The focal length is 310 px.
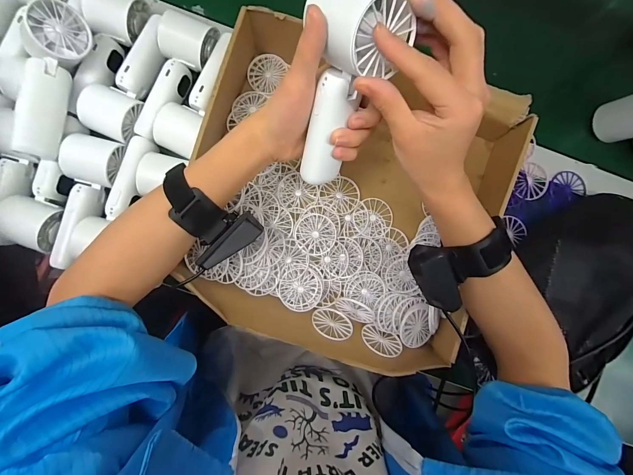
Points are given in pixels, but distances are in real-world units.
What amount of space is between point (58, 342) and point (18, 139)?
245mm

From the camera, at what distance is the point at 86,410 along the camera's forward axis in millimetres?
199

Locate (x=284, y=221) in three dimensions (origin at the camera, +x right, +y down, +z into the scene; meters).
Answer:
(-0.040, -0.021, 0.395)

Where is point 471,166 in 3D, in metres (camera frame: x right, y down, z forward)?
(0.218, -0.099, 0.439)

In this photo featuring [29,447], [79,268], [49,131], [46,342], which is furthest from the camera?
[49,131]

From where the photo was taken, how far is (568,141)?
0.479 metres

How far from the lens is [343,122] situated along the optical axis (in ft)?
0.845

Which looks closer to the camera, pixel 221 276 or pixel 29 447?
pixel 29 447

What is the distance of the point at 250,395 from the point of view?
1.184ft

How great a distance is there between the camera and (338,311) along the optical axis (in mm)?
393

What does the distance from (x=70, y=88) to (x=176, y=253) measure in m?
0.238

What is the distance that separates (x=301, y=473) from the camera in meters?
0.234

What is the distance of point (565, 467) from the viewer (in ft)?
0.766

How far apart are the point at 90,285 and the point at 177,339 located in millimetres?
263

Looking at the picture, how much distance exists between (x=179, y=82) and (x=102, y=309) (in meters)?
0.273

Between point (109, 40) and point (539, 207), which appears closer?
point (109, 40)

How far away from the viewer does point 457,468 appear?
9.19 inches

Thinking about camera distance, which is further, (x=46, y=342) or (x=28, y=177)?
(x=28, y=177)

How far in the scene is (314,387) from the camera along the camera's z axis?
329mm

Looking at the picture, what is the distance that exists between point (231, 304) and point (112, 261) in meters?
0.130

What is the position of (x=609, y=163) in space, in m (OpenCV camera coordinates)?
(0.427, -0.108, 0.456)

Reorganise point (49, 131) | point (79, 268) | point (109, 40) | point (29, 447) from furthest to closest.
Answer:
point (109, 40) > point (49, 131) > point (79, 268) > point (29, 447)

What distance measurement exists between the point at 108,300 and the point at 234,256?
14.3 cm
